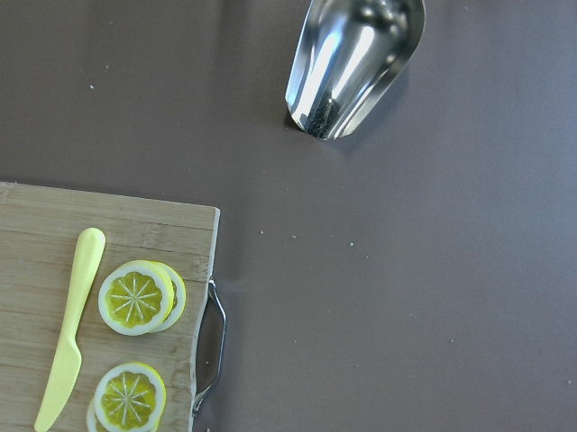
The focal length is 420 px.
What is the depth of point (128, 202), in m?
0.36
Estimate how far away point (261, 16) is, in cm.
38.7
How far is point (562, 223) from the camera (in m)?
0.37
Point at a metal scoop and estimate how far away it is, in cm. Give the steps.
Location: (357, 44)
Endpoints: (296, 48), (396, 76)
Apparent size = √((396 - 296)² + (76 - 48)²) = 104 px
True size ≈ 8.8 cm
Distance = focal length · true size / apparent size = 420 · 8.8 / 104 = 35.5 cm
